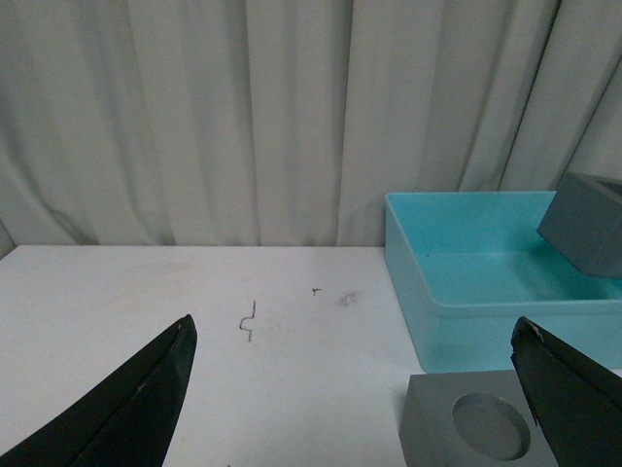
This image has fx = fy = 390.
Tell me the gap between the fingertips and the block seen at (463,418). In centimetres, please. 22.6 cm
